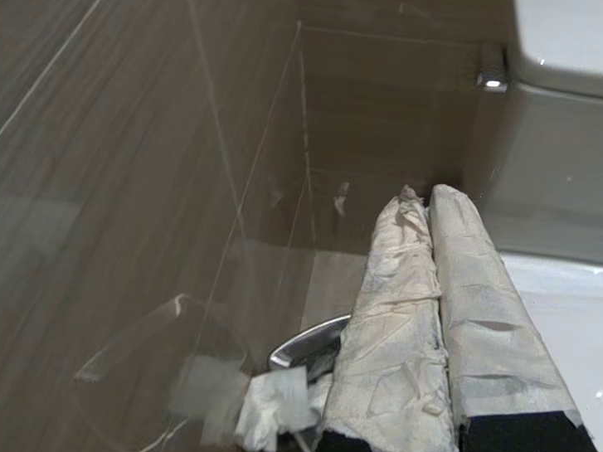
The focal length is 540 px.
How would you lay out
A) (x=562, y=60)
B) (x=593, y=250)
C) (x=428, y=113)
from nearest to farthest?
1. (x=562, y=60)
2. (x=593, y=250)
3. (x=428, y=113)

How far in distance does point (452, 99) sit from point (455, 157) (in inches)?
5.02

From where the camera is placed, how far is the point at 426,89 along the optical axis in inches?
32.97

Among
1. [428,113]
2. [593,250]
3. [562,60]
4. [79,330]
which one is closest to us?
[79,330]

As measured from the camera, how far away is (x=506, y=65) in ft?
1.730

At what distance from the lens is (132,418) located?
39.5cm

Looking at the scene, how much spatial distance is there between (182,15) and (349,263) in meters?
0.906

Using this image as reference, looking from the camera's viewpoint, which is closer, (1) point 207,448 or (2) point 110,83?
(2) point 110,83

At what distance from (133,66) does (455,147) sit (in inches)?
27.14

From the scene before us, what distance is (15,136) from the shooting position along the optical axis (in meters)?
0.252

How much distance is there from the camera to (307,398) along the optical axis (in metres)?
0.729

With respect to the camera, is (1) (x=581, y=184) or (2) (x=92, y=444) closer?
(2) (x=92, y=444)

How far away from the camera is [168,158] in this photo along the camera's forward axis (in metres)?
0.398

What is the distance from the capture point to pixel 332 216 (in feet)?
3.777

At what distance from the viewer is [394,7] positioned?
0.740m

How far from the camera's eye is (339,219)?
1158mm

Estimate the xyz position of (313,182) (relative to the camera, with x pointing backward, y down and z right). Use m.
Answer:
(-1.075, -0.085, 0.029)

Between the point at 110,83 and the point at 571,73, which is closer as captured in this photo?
the point at 110,83

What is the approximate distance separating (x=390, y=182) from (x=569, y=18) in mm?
543

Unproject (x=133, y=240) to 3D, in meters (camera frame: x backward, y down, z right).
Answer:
(-0.360, 0.010, -0.105)

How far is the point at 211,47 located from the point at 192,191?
117mm

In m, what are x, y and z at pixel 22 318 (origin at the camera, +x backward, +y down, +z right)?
(-0.265, 0.043, -0.126)

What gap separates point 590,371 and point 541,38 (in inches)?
14.81
